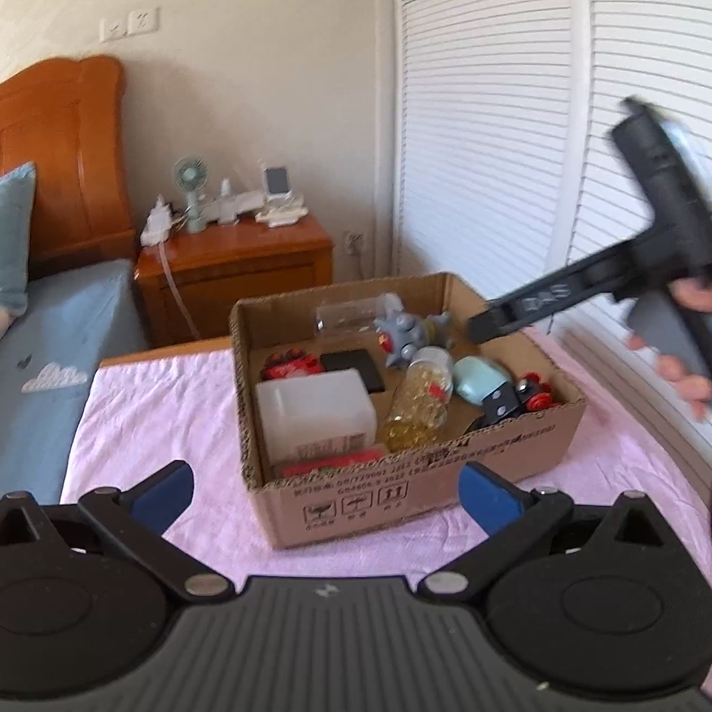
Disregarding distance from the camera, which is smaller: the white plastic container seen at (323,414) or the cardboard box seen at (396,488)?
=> The white plastic container.
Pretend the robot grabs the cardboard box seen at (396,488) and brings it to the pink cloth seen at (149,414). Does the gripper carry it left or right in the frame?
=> Left.
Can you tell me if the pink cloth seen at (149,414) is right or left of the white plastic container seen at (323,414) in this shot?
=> Left.
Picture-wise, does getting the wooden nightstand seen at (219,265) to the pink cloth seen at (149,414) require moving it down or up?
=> Down.
